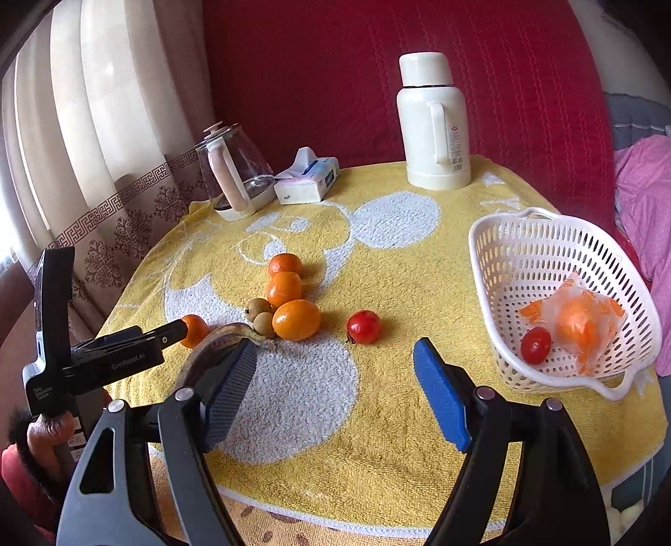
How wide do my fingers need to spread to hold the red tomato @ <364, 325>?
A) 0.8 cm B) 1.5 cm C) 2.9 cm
C
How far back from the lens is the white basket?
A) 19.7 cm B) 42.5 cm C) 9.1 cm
A
